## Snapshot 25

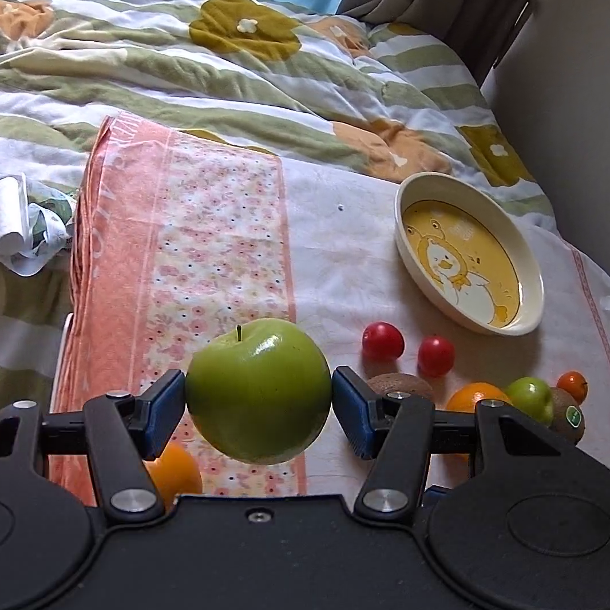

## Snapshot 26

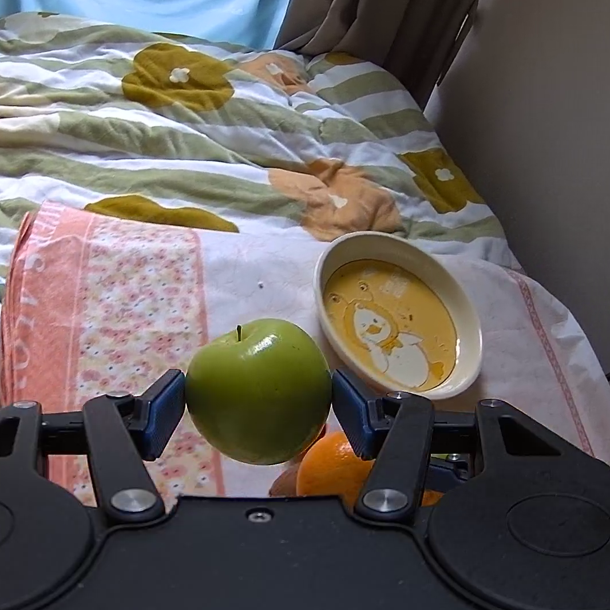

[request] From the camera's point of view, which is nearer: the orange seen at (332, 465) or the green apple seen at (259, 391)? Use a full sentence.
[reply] Measured from the camera, the closer of the orange seen at (332, 465) and the green apple seen at (259, 391) is the green apple.
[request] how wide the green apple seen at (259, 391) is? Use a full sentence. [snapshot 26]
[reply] The green apple seen at (259, 391) has a width of 5.0 cm.
